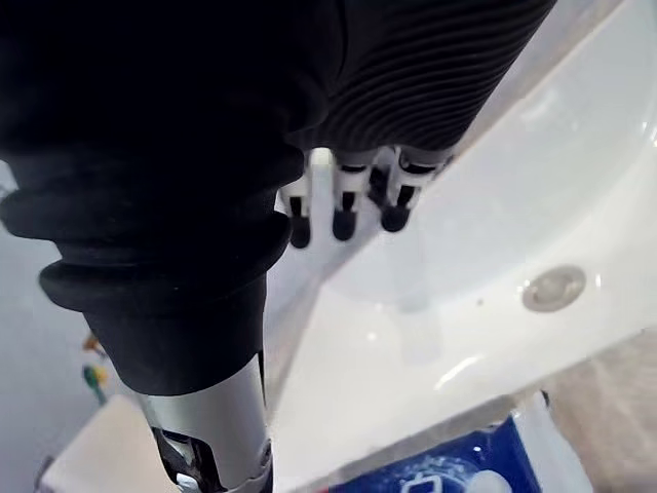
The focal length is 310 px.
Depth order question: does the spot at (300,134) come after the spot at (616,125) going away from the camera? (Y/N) N
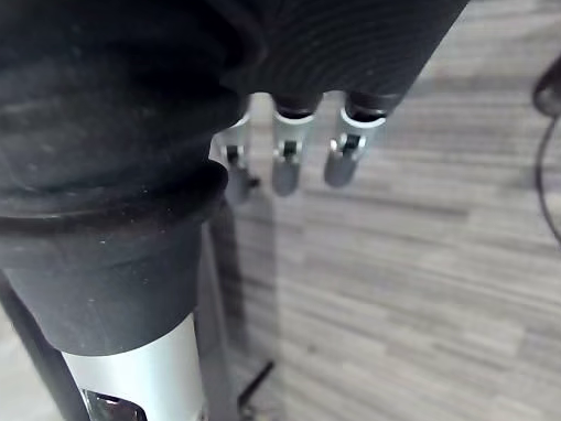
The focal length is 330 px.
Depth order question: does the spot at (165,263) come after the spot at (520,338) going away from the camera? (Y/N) N
